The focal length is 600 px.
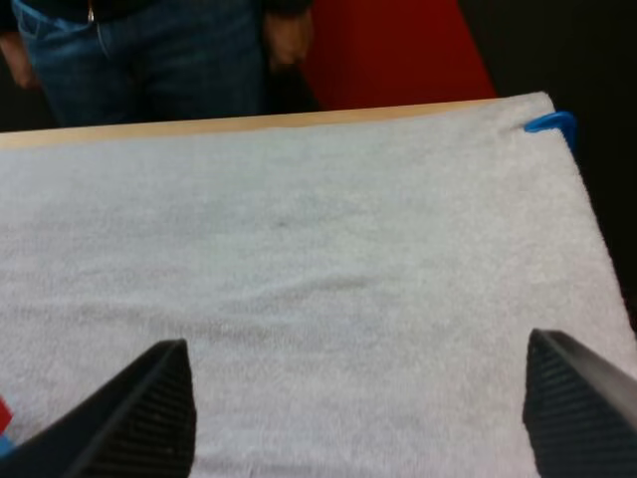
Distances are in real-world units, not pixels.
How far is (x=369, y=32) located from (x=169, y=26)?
0.356m

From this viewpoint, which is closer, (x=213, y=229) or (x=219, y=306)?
(x=219, y=306)

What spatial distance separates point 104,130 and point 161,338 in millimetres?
415

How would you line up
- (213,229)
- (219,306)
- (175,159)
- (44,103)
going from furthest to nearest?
(44,103) → (175,159) → (213,229) → (219,306)

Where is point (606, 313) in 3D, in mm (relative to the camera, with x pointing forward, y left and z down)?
(467, -215, 50)

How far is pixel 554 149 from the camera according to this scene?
2.106 ft

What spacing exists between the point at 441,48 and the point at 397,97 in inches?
4.47

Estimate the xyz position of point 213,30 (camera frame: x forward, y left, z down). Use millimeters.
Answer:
(810, 149, -289)

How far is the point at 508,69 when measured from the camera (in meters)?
1.019

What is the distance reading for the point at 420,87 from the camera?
106.3 centimetres

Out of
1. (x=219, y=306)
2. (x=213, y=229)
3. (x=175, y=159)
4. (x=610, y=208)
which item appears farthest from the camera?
(x=610, y=208)

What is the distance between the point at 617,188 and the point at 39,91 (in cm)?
100.3

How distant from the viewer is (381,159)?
67.2 cm

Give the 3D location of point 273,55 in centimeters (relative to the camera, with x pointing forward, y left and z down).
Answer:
(87.6, 7.6, -27.8)

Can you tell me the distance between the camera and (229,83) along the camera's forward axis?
2.835 feet

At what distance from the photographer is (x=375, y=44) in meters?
1.023

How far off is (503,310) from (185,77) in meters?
0.568

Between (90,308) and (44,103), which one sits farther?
(44,103)

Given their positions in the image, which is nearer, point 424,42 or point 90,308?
point 90,308

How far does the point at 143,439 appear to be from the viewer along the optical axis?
0.090m

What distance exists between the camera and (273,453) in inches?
16.27

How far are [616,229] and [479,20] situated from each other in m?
0.492

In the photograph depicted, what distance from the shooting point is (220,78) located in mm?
852
